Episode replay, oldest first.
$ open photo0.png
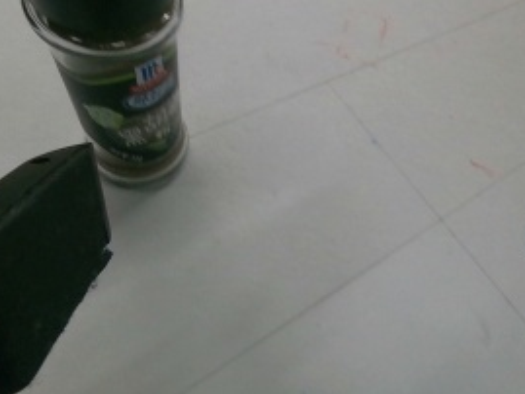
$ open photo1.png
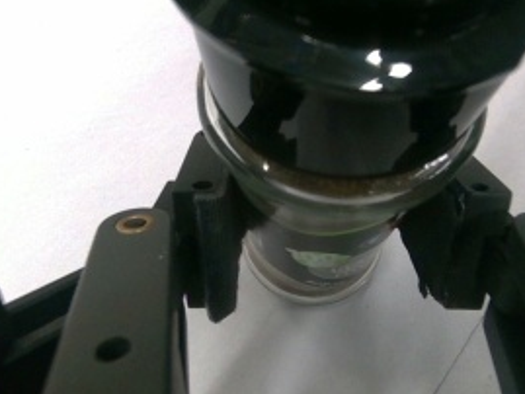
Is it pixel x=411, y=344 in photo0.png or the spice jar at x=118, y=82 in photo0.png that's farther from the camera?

Pixel x=411, y=344 in photo0.png.

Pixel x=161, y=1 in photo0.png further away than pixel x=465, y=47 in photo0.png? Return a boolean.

False

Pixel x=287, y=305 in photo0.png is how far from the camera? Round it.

Roughly 17 centimetres.

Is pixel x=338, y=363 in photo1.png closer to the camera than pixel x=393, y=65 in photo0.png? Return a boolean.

True

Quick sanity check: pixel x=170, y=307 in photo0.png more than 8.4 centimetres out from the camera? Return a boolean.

True

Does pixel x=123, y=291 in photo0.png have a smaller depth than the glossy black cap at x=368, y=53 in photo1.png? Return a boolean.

False

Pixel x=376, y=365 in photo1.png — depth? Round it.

Roughly 12 centimetres.

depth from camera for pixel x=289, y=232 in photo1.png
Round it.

Roughly 6 centimetres.

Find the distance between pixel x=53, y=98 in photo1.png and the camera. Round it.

Roughly 16 centimetres.

